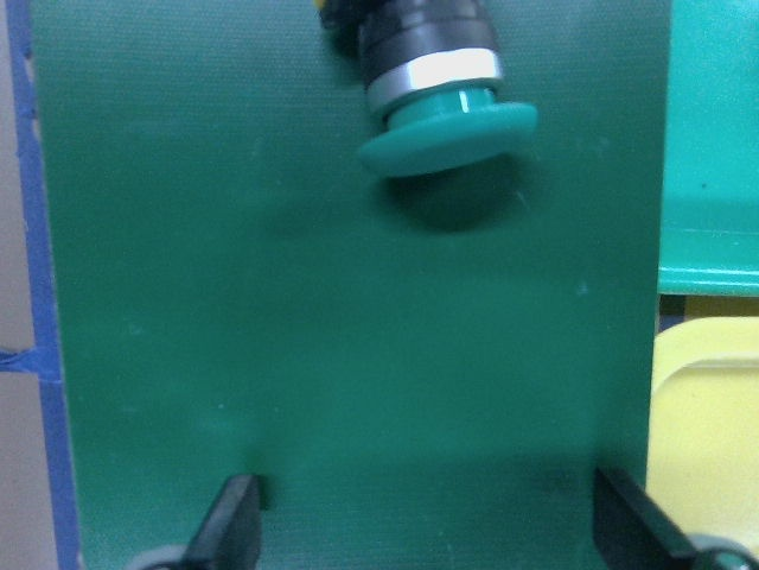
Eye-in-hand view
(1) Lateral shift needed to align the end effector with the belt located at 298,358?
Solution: 0.032 metres left
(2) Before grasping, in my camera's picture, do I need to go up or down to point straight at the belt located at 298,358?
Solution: up
